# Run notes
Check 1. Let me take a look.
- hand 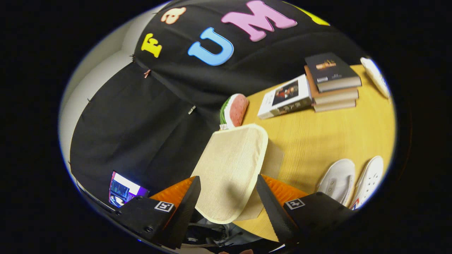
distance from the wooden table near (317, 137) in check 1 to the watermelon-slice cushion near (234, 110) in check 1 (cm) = 44.8
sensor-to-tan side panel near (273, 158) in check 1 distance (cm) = 28.2
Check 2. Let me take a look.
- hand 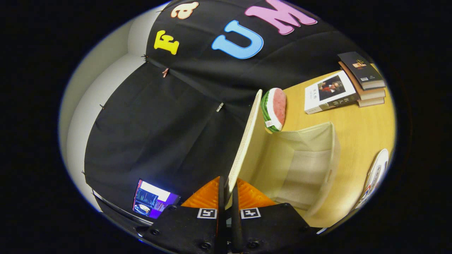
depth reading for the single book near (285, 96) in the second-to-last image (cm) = 41.1
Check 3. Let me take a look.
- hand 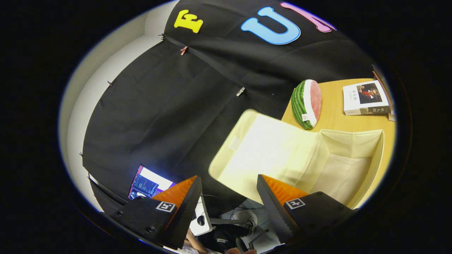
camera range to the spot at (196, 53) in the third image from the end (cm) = 62.2
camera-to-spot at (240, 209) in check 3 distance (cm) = 114.2
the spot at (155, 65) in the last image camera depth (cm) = 66.2
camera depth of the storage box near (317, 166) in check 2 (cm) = 28.8
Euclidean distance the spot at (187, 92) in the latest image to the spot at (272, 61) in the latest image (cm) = 64.8
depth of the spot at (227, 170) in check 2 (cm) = 100.8
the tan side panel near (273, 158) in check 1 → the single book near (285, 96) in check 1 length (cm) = 29.6
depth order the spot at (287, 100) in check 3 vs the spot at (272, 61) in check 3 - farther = spot at (287, 100) in check 3
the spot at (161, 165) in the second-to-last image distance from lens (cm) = 78.1
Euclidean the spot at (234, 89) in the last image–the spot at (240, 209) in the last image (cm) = 154.8
